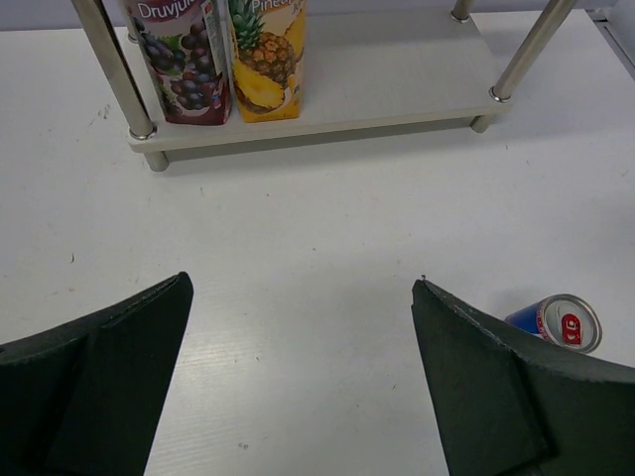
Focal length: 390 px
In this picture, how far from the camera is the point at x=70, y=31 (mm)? 581 mm
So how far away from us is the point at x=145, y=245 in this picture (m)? 0.451 m
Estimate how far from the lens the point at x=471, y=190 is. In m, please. 0.525 m
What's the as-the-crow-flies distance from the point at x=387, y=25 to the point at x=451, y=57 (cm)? 10.3 cm
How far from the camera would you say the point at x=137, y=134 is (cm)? 43.3 cm
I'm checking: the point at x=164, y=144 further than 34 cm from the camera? Yes
